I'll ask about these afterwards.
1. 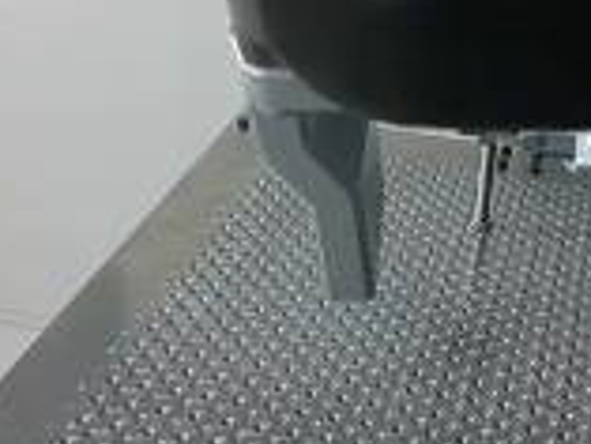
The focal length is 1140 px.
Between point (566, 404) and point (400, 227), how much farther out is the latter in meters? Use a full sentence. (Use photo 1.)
Along the depth axis, point (400, 227) lies beyond point (566, 404) by 0.20 meters.
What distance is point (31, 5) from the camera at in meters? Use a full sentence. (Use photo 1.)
Point (31, 5) is at a depth of 1.74 meters.
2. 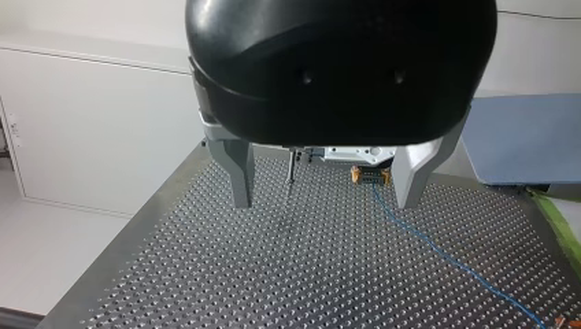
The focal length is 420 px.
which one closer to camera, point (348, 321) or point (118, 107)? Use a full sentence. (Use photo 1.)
For point (348, 321) versus point (118, 107), closer to the camera is point (348, 321).
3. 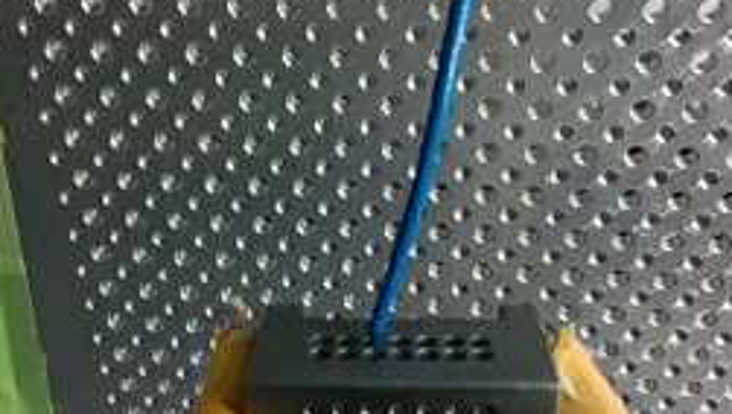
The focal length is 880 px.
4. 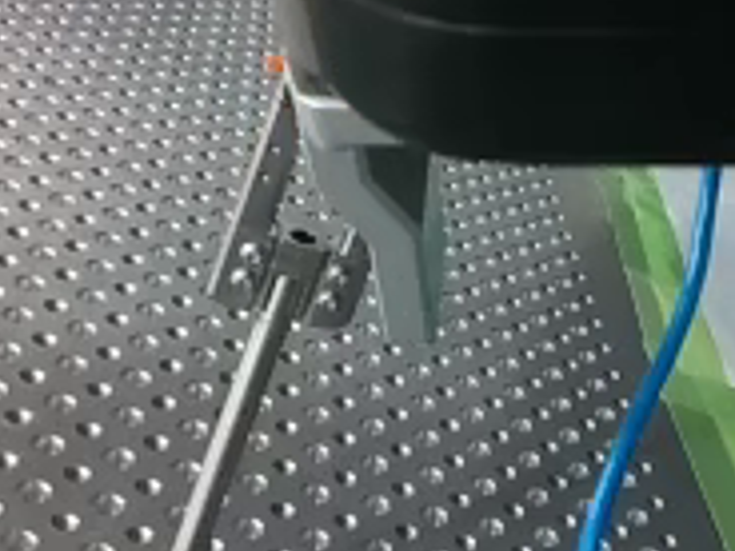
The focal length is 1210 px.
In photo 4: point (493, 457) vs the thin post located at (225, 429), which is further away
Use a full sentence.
Of point (493, 457) and the thin post located at (225, 429), the one with the larger depth is point (493, 457).
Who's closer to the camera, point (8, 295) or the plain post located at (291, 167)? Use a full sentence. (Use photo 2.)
Of point (8, 295) and the plain post located at (291, 167), nearest the camera position is the plain post located at (291, 167).
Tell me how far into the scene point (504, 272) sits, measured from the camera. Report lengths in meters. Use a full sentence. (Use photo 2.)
The camera is separated from point (504, 272) by 0.72 meters.
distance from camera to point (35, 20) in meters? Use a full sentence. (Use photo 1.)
The estimated depth of point (35, 20) from the camera is 1.75 meters.
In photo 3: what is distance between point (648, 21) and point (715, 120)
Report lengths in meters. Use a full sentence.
Measured in 3D, the distance from point (648, 21) to point (715, 120) is 0.05 meters.
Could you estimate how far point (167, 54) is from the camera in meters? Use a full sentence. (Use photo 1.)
The estimated depth of point (167, 54) from the camera is 1.71 meters.
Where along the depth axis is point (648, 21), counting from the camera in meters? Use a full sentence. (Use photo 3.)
Along the camera's viewing axis, point (648, 21) is 0.33 meters out.
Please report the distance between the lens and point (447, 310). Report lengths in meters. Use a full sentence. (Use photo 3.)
The distance between the lens and point (447, 310) is 0.41 meters.
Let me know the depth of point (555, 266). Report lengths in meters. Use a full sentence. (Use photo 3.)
From where the picture was taken, point (555, 266) is about 0.39 meters away.
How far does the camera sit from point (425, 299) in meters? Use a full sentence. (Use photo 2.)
The camera is separated from point (425, 299) by 0.64 meters.
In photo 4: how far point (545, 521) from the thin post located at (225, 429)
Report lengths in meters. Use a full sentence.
The thin post located at (225, 429) lies at a distance from point (545, 521) of about 0.16 meters.
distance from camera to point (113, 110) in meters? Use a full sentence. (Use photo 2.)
Seen from the camera, point (113, 110) lies at a depth of 1.68 meters.
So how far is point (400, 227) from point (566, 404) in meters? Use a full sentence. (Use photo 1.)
The vector from point (400, 227) to point (566, 404) has a length of 0.24 meters.
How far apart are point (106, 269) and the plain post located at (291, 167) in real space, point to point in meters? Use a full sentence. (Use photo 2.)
Taking depth into account, point (106, 269) and the plain post located at (291, 167) are 0.42 meters apart.
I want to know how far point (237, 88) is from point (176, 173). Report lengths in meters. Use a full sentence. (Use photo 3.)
The actual distance between point (237, 88) and point (176, 173) is close to 0.05 meters.
